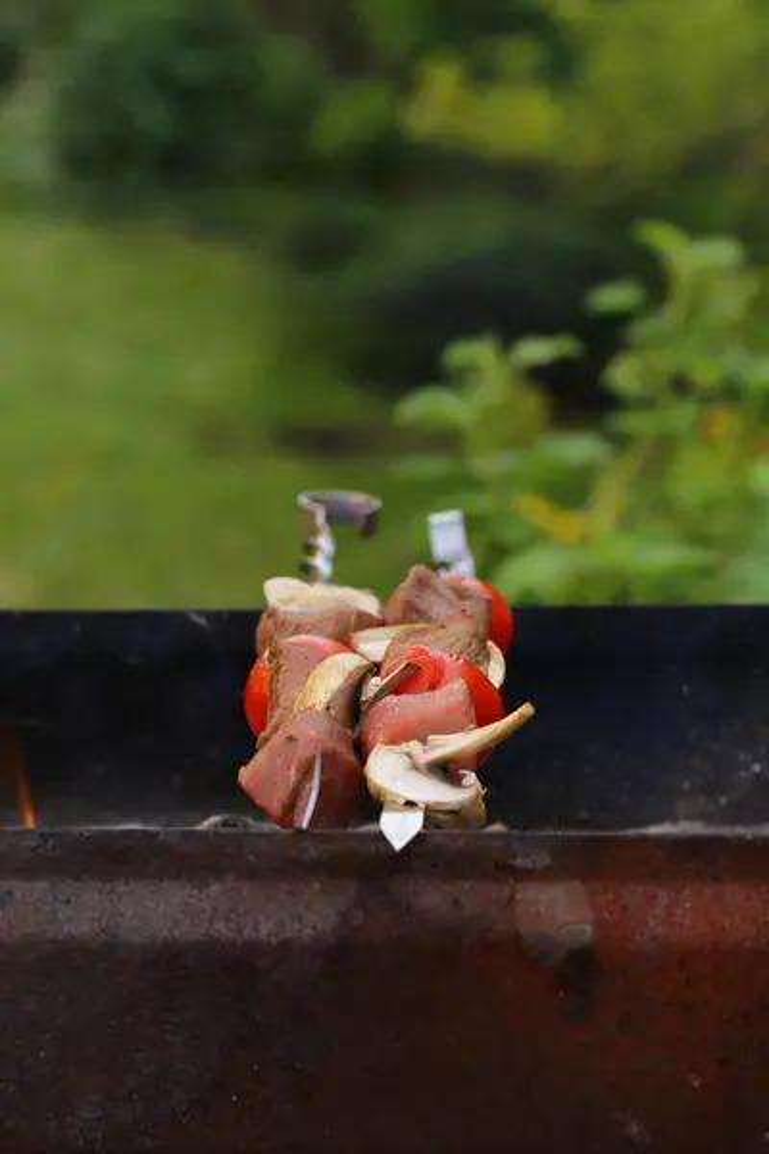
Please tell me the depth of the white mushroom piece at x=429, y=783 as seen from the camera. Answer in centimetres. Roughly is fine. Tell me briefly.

The white mushroom piece at x=429, y=783 sits 81 cm from the camera.

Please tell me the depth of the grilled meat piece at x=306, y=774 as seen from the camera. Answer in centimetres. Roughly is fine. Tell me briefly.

The grilled meat piece at x=306, y=774 sits 82 cm from the camera.

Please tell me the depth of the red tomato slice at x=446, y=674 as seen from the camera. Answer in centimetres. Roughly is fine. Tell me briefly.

The red tomato slice at x=446, y=674 sits 85 cm from the camera.

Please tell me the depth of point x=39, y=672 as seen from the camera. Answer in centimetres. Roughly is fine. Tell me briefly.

Point x=39, y=672 sits 110 cm from the camera.

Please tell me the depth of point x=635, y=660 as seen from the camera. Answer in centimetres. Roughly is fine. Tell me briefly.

Point x=635, y=660 sits 111 cm from the camera.

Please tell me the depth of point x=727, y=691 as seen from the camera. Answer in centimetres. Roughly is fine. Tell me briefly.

Point x=727, y=691 sits 110 cm from the camera.

